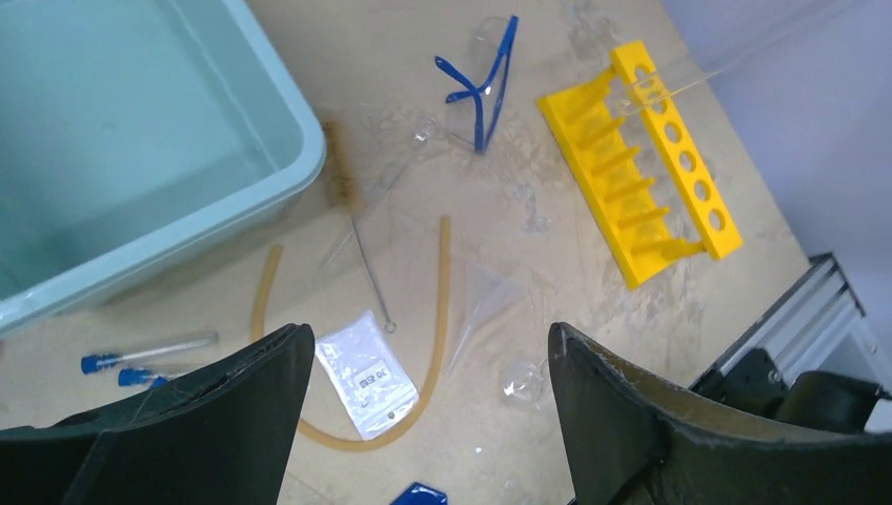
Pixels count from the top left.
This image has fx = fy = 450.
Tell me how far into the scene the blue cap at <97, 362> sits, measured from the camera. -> 319 mm
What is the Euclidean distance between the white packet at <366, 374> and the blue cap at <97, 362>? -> 194 mm
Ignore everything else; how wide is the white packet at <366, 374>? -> 55 mm
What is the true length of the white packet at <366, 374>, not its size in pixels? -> 93 mm
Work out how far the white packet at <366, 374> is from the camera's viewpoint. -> 384 mm
